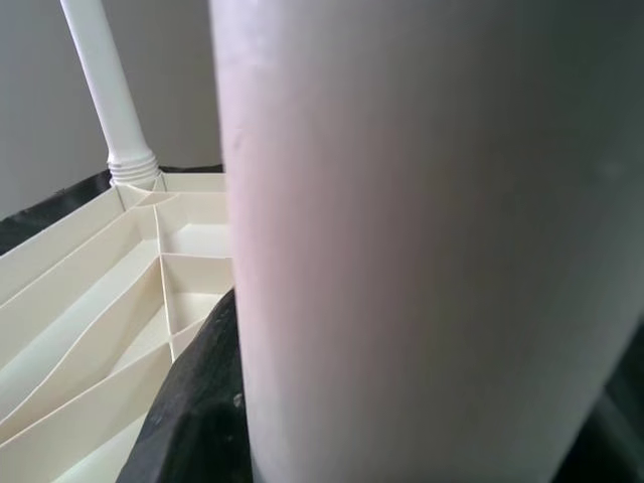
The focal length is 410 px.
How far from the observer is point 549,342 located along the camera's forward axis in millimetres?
54

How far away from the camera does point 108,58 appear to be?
388 millimetres

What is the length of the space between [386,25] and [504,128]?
17 mm

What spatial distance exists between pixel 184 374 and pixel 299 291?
0.081ft

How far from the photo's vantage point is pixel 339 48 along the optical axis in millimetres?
47

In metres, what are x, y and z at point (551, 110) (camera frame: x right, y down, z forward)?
(0.025, -0.014, 0.044)

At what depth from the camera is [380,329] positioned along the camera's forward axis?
0.055m

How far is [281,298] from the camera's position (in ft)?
0.194

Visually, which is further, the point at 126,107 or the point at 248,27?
the point at 126,107

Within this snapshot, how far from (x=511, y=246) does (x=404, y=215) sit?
13mm

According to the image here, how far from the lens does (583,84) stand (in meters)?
0.043

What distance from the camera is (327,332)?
0.187 ft

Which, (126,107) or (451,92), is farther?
(126,107)

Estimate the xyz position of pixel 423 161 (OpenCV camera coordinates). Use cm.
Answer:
(1.2, -0.9, 4.8)

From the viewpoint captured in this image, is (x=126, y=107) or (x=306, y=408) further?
(x=126, y=107)

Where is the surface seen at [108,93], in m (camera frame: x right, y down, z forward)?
(-0.206, -0.138, 0.388)

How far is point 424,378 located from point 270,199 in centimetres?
3.3

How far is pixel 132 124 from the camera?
0.399 m

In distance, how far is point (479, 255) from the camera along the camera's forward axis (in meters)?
0.050
